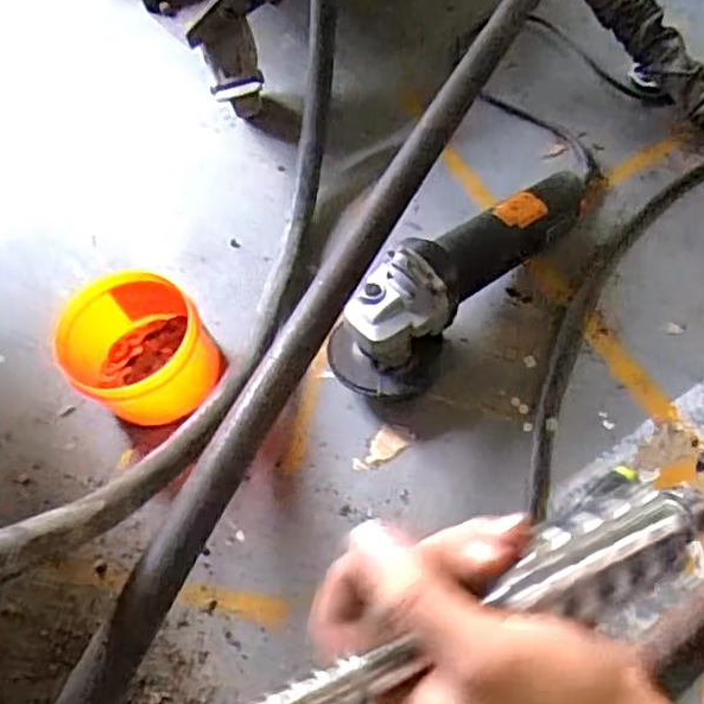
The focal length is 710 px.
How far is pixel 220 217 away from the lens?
712mm

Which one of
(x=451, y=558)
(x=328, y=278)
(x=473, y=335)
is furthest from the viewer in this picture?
(x=473, y=335)

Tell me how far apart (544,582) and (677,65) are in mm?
578

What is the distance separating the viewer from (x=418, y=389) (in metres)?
0.609

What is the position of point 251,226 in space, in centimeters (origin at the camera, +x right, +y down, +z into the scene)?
(-9.3, -12.1, 70.5)

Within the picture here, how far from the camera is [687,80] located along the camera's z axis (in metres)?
0.646

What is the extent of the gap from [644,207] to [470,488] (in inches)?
12.26

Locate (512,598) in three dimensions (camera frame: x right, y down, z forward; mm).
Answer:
(60, 92, 258)

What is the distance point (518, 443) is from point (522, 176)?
0.932 ft

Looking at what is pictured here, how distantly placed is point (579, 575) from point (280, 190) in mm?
528

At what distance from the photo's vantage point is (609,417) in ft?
1.878

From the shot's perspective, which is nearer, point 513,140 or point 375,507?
point 375,507

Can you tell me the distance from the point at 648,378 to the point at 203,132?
511mm

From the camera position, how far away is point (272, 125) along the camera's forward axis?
0.768 meters

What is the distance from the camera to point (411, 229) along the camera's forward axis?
0.689 meters

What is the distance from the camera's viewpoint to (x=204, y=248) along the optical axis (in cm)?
69.9

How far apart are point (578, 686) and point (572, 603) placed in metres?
0.049

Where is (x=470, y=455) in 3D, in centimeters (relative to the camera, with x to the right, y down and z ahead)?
(10.1, 8.6, 58.0)

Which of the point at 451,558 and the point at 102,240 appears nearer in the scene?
the point at 451,558

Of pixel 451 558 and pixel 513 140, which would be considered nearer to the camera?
pixel 451 558

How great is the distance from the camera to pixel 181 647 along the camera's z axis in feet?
1.800

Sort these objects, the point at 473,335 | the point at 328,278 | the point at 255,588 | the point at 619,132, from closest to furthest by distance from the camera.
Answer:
the point at 328,278, the point at 255,588, the point at 473,335, the point at 619,132

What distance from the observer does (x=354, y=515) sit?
0.573 metres
